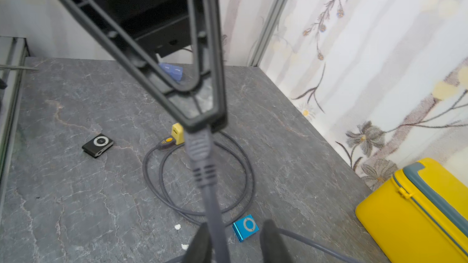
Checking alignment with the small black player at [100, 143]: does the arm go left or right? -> Left.
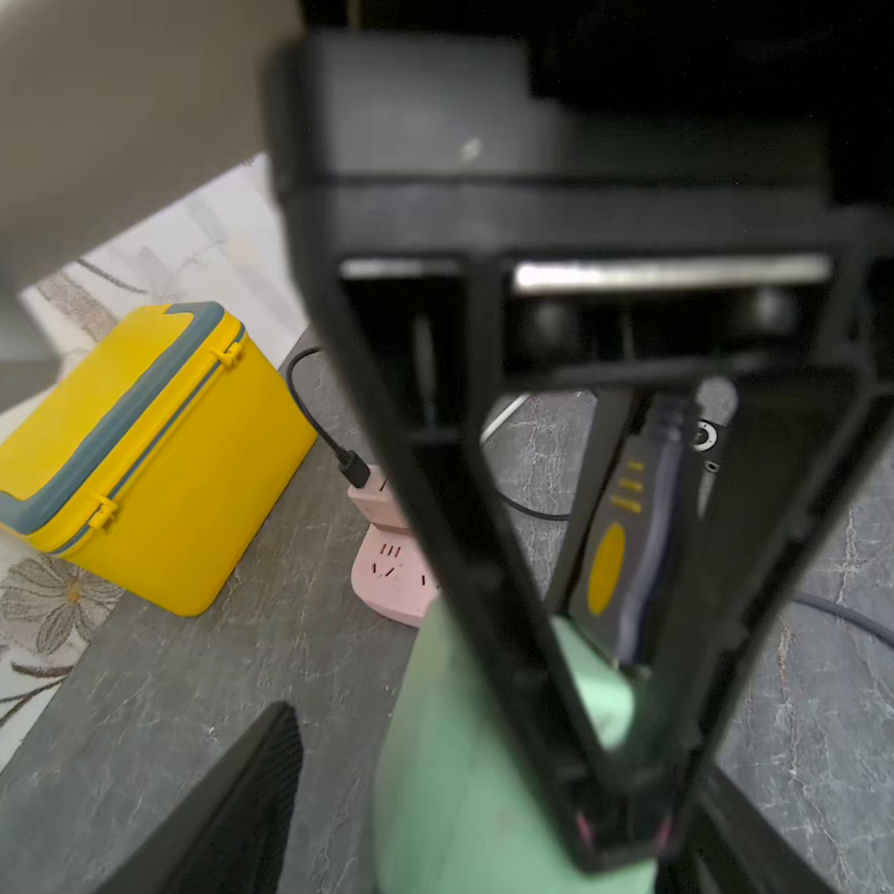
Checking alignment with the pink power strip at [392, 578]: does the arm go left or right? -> Left.
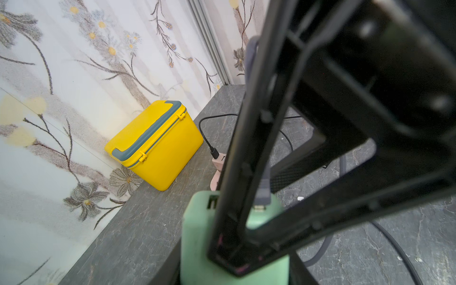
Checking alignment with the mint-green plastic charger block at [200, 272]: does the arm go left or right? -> Left.
